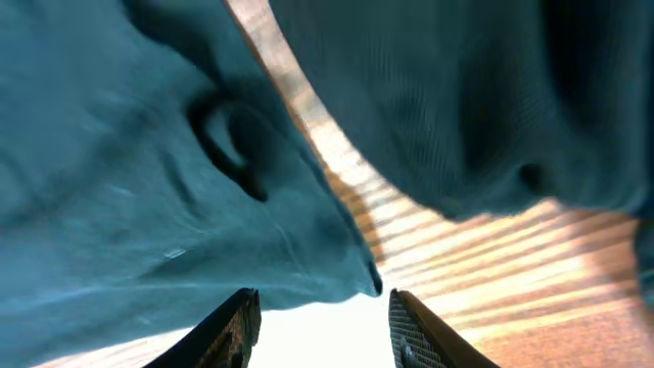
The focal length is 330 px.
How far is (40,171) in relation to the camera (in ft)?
0.395

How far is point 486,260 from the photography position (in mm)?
126

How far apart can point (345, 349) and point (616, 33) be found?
16.7 centimetres

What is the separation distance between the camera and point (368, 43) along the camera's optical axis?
0.212ft

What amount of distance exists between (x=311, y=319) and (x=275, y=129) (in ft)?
0.339

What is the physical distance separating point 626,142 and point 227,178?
97mm

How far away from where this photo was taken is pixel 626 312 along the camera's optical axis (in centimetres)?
13.6

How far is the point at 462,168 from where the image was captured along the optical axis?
0.240ft

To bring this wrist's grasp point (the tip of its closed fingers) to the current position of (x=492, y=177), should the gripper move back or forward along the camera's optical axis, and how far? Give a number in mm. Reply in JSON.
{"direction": "back", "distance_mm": 22}

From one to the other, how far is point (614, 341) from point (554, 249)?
0.237ft

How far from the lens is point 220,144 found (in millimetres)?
93

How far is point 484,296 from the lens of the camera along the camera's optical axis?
139 mm

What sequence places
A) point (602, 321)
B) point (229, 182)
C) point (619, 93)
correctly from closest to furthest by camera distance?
point (619, 93)
point (229, 182)
point (602, 321)

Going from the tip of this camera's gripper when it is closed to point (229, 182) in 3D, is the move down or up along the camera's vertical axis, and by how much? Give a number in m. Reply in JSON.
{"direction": "up", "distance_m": 0.035}

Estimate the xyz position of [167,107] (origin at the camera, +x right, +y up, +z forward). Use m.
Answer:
(-0.046, 0.022, 0.096)

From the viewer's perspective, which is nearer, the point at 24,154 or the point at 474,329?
the point at 24,154

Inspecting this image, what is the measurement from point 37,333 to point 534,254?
0.255 metres

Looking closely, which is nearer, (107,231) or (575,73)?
(575,73)

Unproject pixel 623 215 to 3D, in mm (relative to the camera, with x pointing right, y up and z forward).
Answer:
(99, -11, 108)

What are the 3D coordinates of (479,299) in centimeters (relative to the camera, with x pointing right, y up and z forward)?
(6.6, -4.9, 14.0)

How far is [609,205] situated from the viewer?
84 mm

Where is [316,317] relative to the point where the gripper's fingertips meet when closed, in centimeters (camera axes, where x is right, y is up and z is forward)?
(-0.4, -3.0, 6.5)

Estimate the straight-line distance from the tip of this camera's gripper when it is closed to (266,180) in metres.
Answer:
0.041

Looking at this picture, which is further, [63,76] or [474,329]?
[474,329]

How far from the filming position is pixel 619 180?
78mm

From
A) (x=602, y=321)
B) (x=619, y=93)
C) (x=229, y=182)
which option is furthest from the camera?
(x=602, y=321)

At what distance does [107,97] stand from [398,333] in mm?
110
